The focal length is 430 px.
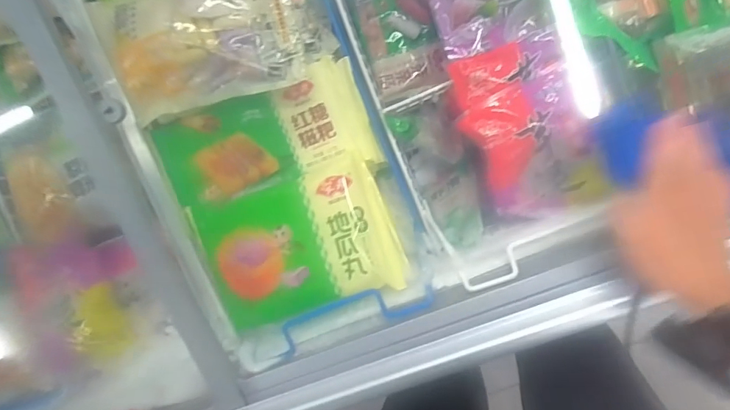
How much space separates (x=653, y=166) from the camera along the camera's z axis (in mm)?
406

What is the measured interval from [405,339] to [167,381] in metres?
0.319

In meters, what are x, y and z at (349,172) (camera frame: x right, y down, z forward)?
(-0.018, -0.038, 0.508)

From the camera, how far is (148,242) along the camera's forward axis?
1.605ft

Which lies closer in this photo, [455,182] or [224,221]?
[224,221]

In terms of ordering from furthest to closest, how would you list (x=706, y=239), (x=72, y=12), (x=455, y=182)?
(x=455, y=182) → (x=72, y=12) → (x=706, y=239)

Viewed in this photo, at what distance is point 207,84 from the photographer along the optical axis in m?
0.522

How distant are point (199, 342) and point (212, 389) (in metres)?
0.059

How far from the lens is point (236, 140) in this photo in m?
0.573

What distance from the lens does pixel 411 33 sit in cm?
65.9

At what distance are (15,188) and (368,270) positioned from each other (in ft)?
1.941

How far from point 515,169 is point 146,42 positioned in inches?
18.62

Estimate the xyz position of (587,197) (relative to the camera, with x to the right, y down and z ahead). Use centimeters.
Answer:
(27.4, -1.0, 53.4)

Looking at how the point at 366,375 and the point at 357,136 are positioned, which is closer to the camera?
the point at 366,375

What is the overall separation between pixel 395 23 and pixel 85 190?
1.679ft

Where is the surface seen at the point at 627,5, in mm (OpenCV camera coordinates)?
(327, -249, 541)

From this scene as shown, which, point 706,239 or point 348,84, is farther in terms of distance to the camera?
point 348,84

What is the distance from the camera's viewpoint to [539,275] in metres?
0.481

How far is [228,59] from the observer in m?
0.510

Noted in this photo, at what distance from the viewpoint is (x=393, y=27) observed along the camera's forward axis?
0.663m

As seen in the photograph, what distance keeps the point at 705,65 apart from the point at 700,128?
14.5 cm

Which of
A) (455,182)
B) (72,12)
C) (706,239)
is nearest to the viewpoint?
(706,239)

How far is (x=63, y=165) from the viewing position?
1.965 feet
